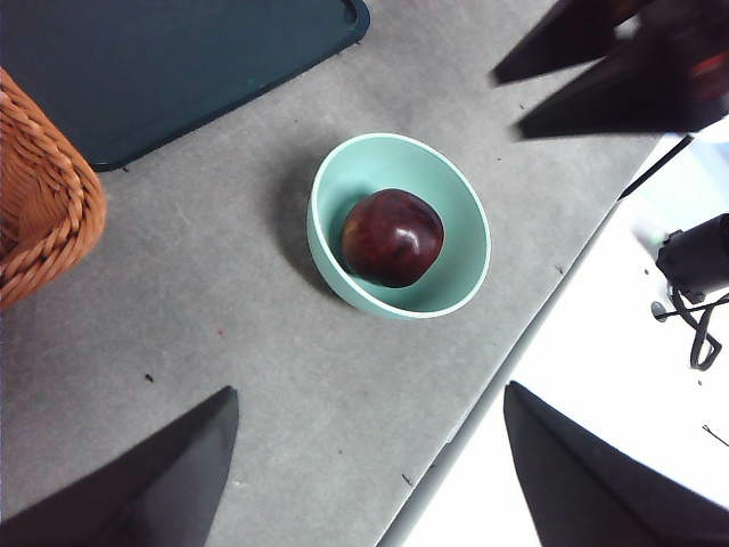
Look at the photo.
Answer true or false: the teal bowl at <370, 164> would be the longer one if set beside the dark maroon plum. true
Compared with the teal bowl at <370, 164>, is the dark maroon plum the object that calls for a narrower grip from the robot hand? yes
